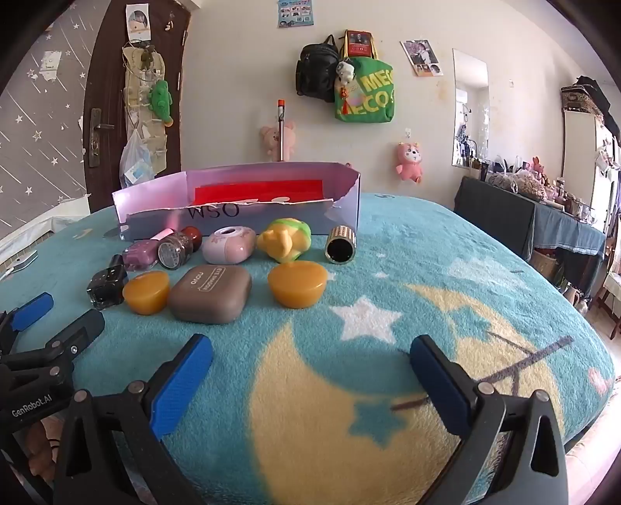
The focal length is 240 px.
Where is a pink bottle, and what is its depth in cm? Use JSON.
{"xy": [142, 255], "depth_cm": 17.8}
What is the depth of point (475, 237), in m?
0.27
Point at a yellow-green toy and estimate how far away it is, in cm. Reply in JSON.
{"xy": [285, 241], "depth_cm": 17.7}
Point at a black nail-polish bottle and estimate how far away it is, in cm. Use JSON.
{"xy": [106, 285], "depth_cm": 12.7}
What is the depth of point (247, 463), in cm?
6.1
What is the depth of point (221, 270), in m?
0.15
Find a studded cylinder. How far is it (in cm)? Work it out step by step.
Pixel: (342, 244)
Edges: (326, 241), (356, 248)
Apparent size = sqrt((356 - 326)^2 + (248 - 241)^2) = 31 px
Actual size: about 2.5 cm
Depth = focal length * actual size / apparent size = 240 * 2.5 / 31 = 19.4 cm
